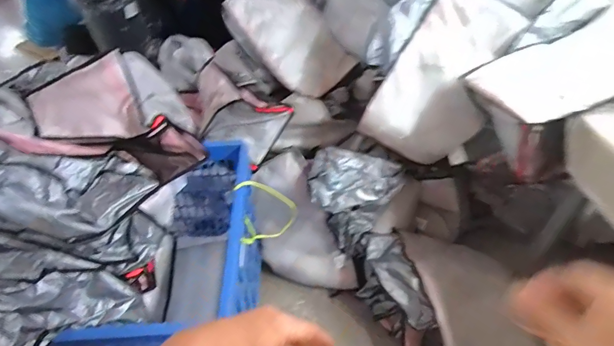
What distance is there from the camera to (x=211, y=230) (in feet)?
4.533

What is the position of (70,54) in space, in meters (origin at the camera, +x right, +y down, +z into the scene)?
(-1.315, -0.659, 2.018)

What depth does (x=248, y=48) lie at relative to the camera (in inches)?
61.04

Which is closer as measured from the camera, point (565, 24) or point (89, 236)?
point (89, 236)

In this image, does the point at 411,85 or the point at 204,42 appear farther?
the point at 204,42

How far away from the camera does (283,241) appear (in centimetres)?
134.3

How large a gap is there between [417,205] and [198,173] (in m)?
0.796

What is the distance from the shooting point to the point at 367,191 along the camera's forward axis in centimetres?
123.2

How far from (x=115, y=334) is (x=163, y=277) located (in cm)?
21.8

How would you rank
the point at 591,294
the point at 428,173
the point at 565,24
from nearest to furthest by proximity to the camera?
the point at 591,294 → the point at 565,24 → the point at 428,173

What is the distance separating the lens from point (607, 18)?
107.7 cm

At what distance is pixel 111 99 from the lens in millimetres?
983

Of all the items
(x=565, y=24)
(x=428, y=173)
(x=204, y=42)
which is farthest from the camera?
(x=204, y=42)

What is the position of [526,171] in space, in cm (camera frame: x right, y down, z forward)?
(57.0, -0.3, 99.9)

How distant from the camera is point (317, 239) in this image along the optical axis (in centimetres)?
132.7

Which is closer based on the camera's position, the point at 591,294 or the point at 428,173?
the point at 591,294

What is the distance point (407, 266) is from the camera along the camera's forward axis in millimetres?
1198

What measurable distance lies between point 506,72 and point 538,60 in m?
0.100

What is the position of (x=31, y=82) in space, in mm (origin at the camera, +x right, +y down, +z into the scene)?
(-721, -237, 945)

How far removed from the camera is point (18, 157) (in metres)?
0.718

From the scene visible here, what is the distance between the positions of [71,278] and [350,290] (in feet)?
2.918

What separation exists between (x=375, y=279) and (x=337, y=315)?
0.220 m

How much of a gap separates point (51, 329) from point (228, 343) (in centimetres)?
56.5
